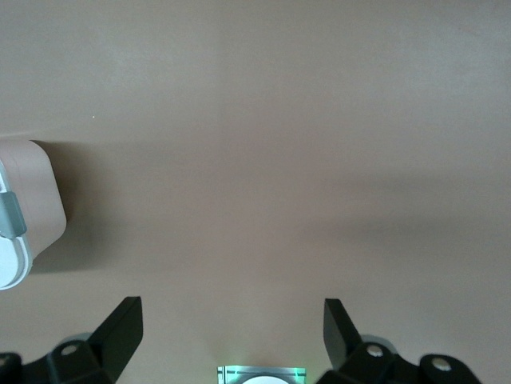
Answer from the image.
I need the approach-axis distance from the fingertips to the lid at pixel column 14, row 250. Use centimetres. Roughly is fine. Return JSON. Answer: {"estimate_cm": 28}
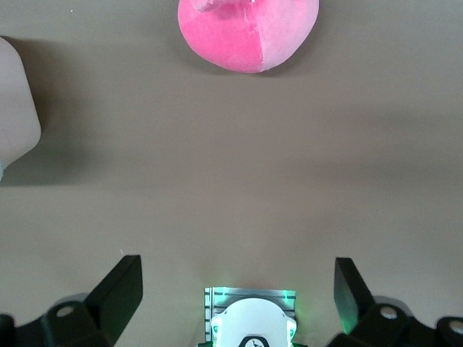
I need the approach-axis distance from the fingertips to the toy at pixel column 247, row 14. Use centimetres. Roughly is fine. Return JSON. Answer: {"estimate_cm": 23}
